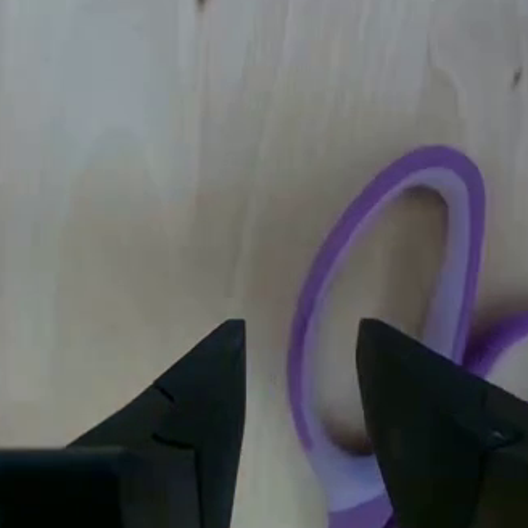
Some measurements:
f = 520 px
Would you say the purple-handled scissors is less than 0.03 meters from the gripper's fingertips?
No.
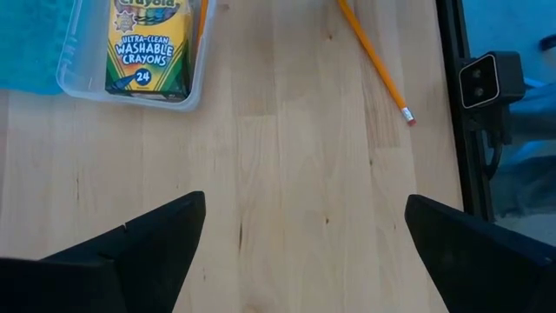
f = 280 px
Would you say the yellow-green crayon box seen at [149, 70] is less than 0.15 meters from the gripper's fingertips?
No.
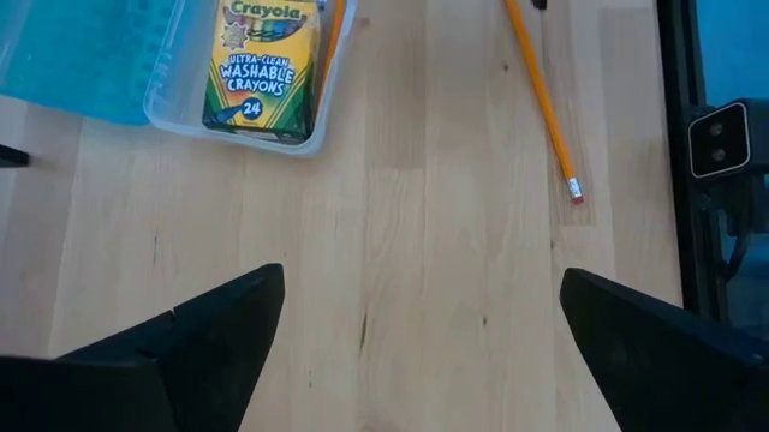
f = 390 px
Would you say the yellow-green crayon box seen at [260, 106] is less than 0.09 meters from the gripper's fingertips?
No.
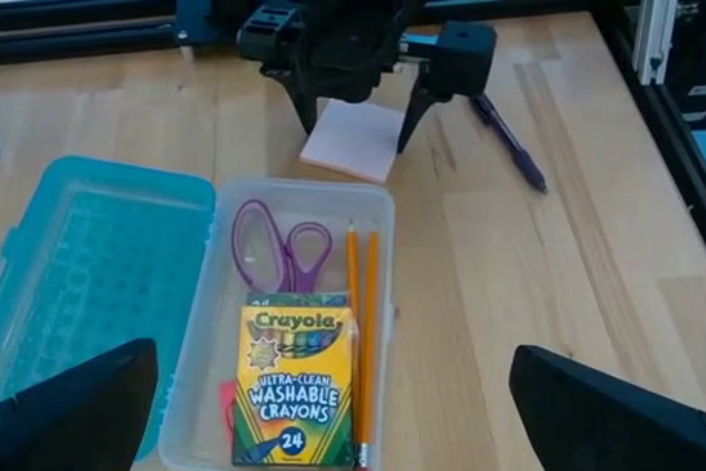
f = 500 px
Would you say the pink notepad seen at [352, 144] is less than 0.2 meters from the gripper's fingertips?
No.
